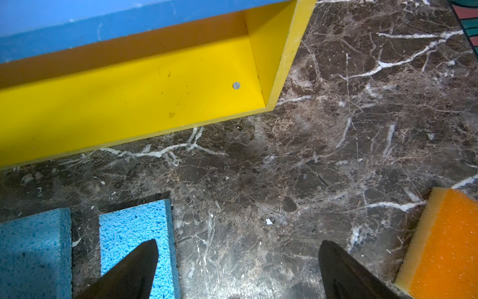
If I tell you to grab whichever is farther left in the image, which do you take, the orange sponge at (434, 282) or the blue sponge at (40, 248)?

The blue sponge.

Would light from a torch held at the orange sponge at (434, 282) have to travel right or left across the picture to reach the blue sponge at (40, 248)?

Left.

